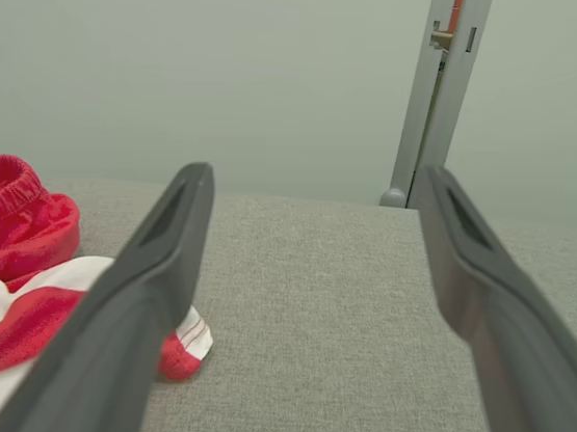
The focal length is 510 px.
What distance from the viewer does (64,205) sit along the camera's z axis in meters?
0.35

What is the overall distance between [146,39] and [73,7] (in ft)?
0.34

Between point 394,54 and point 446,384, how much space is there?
508mm

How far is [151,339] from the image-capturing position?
0.08 meters

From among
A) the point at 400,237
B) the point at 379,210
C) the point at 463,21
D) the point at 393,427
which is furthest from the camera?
the point at 463,21

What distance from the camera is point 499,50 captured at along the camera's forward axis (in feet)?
2.24

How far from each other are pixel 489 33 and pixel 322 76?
0.24 meters

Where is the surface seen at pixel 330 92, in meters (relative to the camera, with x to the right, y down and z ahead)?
(0.061, -0.180, 0.722)

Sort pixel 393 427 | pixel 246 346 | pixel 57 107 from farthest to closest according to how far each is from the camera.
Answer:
pixel 57 107 → pixel 246 346 → pixel 393 427

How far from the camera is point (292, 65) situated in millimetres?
701

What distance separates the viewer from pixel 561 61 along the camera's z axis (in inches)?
27.06

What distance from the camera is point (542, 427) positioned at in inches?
2.49

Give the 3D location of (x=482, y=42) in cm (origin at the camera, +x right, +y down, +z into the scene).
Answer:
(27.1, -24.2, 67.7)

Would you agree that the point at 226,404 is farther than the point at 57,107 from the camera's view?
No

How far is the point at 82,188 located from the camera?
0.47 metres

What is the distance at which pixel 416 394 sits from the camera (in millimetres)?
295

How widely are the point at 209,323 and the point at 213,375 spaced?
3.8 centimetres

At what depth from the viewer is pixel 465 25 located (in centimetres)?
66.8

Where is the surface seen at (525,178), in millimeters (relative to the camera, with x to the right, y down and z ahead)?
(372, -60, 786)

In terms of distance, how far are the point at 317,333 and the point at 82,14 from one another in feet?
1.88

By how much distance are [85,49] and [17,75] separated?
4.48 inches

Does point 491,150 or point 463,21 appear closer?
point 463,21
